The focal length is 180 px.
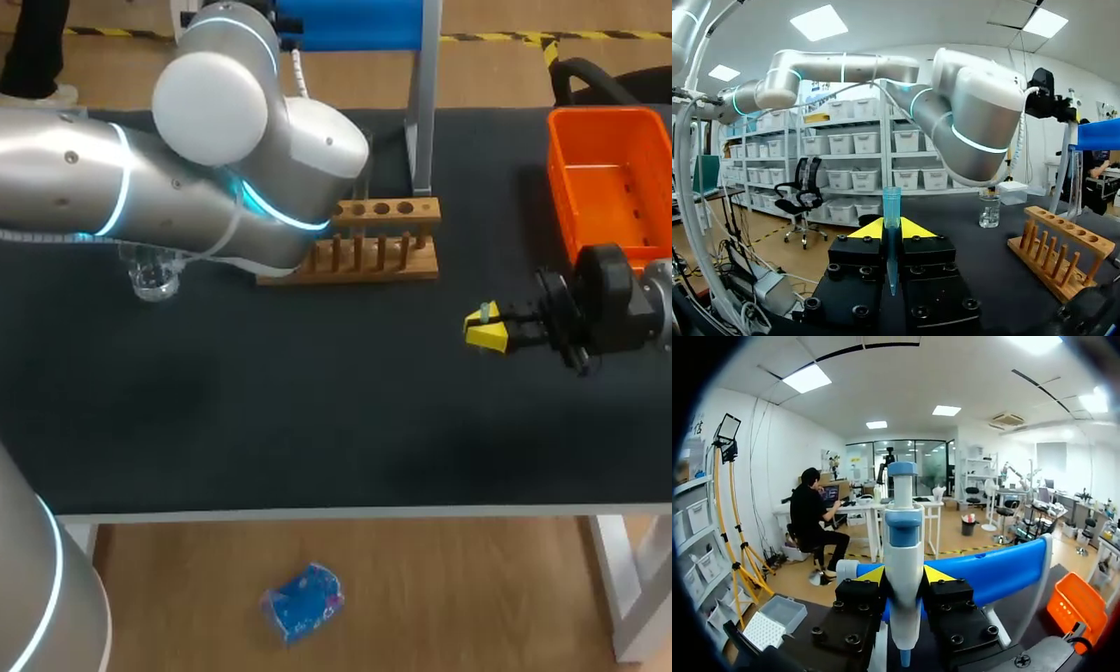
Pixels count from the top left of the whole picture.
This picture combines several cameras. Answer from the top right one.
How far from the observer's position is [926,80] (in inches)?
91.68

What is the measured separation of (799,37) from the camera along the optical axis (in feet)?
5.935

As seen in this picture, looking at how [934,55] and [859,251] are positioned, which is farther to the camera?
[934,55]

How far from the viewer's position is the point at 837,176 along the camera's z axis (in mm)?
2038

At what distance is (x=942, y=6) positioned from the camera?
144.0 centimetres

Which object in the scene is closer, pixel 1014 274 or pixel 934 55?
pixel 1014 274

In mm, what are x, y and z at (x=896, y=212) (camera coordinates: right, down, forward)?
(1, 27, 106)

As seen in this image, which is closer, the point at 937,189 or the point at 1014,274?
the point at 1014,274

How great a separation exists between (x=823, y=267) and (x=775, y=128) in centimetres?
200.8

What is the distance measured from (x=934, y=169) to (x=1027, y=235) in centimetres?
163.2

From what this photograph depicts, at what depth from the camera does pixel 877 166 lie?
2.403 m

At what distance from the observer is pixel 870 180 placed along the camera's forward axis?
196.2 centimetres

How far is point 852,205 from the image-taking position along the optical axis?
7.013ft

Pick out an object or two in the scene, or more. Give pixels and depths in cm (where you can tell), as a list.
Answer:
- slim translucent blue tube (891,202): 10.4 cm
- wooden rack (1061,250)
- beaker (989,209)

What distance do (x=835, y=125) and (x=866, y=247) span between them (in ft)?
7.618

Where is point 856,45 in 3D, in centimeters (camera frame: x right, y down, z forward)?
(-61.2, -187.6, 229.7)

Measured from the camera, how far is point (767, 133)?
2331 millimetres

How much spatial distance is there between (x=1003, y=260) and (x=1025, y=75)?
10.046ft
